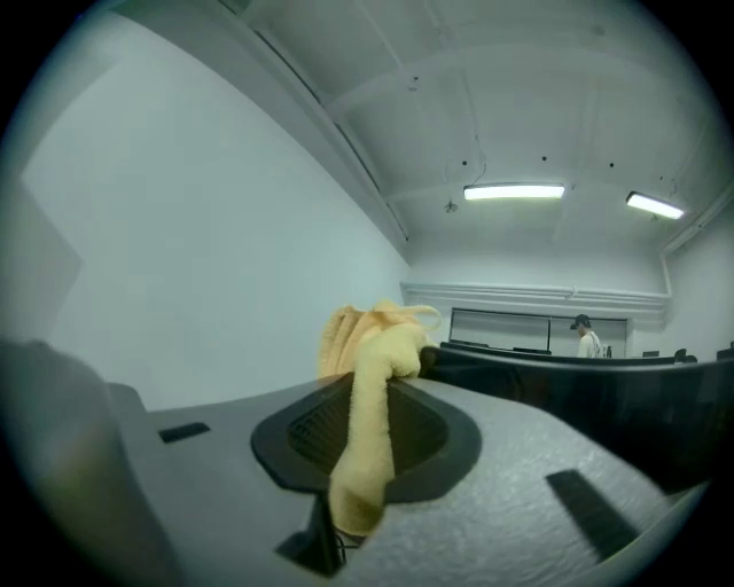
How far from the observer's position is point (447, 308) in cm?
310.1

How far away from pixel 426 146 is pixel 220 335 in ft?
9.48

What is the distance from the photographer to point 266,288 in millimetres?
1052

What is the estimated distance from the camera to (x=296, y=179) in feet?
4.02

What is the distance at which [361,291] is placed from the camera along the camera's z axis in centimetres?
202.7

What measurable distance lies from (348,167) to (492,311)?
130.67 inches

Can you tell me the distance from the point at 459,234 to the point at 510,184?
171.4 cm

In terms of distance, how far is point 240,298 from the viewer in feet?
2.95

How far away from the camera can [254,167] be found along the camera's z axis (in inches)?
36.09

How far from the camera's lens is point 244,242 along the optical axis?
0.92 metres

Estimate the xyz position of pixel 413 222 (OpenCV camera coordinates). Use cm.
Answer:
(93.8, -135.0, 338.6)

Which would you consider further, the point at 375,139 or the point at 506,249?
the point at 506,249

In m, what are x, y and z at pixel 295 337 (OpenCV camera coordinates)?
(-0.546, 0.371, 1.219)

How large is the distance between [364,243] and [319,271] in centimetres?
82.8

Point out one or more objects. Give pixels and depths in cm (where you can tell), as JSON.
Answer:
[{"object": "monitor", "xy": [574, 385]}, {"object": "person", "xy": [588, 336]}, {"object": "cloth", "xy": [368, 401], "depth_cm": 9.2}]

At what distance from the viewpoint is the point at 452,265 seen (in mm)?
3061

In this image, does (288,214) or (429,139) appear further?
(429,139)

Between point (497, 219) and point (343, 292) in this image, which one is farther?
point (497, 219)
